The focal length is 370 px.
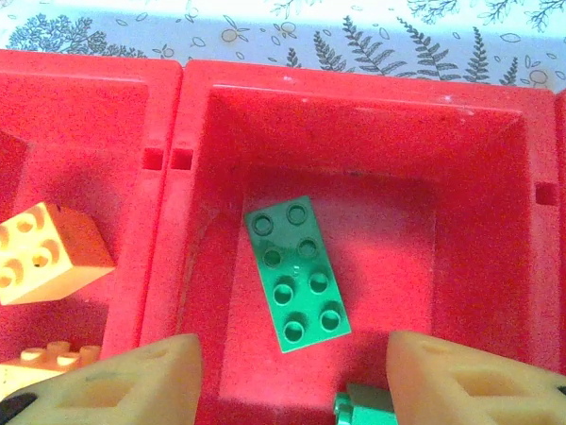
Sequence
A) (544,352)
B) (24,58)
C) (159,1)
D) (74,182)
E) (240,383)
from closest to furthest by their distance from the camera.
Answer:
(544,352) → (24,58) → (240,383) → (74,182) → (159,1)

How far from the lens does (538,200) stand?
4.33 inches

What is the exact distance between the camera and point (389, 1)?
0.21 metres

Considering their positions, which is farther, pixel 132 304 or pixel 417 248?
pixel 417 248

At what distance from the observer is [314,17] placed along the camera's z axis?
8.25 inches

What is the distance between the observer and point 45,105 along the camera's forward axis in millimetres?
146

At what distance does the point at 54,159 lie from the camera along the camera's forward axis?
0.20m

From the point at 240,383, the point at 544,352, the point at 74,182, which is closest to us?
the point at 544,352

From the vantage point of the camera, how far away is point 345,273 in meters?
0.18

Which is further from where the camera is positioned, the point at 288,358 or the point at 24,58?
the point at 288,358

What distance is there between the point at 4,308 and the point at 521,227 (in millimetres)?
232

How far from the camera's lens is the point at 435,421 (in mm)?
65

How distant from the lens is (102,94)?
131 mm

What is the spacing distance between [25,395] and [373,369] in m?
0.14

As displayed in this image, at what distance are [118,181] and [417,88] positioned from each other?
15.3 centimetres

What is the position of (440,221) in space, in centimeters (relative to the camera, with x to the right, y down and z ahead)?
(7.6, 0.4, 17.6)

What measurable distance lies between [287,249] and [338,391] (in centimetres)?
7.2

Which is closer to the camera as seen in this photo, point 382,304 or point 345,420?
point 345,420

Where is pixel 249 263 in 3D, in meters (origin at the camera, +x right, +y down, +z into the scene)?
(-0.017, 0.025, 0.183)

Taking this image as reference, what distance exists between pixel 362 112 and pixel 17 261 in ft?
0.48

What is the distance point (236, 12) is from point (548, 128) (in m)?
0.17

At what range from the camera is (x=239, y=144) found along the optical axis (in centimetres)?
16.1

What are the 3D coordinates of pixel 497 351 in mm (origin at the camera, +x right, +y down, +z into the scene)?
(70, 45, 117)
